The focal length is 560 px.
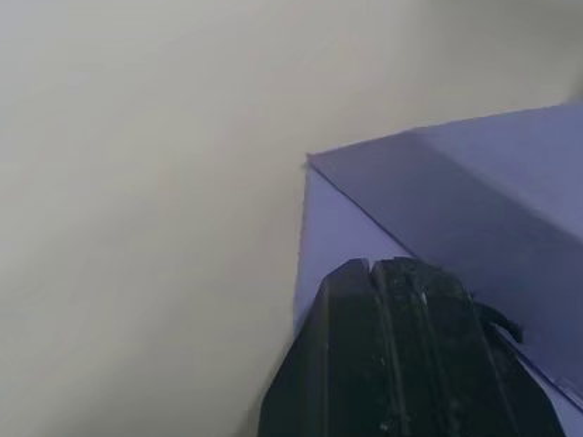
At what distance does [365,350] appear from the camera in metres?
0.06

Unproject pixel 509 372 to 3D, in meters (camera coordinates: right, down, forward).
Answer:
(0.025, 0.018, 0.063)

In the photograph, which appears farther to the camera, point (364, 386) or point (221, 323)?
point (221, 323)

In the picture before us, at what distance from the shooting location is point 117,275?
9.9 cm

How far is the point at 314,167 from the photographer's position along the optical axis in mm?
118

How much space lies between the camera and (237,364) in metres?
0.09

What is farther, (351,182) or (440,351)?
(351,182)

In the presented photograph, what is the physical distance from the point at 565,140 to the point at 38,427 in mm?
89

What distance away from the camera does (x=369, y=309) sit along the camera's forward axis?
69mm

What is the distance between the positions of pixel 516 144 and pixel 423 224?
21 millimetres

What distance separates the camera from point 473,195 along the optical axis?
0.284 feet

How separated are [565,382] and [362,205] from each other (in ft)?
0.15

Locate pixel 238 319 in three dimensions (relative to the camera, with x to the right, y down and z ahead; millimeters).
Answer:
(-9, 17, 96)

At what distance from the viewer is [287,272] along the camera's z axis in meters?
0.10

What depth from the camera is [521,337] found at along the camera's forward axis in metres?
0.09

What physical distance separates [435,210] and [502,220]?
0.01m

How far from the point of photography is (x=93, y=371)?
0.09m

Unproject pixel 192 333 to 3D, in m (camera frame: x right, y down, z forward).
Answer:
(-0.016, 0.019, 0.093)

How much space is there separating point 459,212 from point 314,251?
0.03 meters

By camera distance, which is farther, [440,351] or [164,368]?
[164,368]
